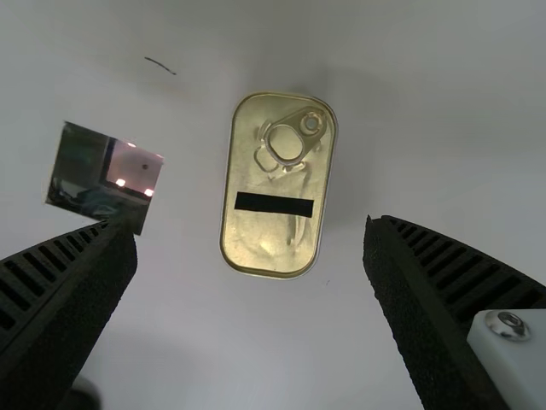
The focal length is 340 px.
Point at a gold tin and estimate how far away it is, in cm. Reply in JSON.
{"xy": [283, 132], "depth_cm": 17.7}
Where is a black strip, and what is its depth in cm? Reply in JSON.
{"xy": [247, 201], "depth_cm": 18.3}
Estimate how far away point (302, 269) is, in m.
0.19
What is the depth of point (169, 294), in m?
0.25
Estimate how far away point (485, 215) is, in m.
0.23
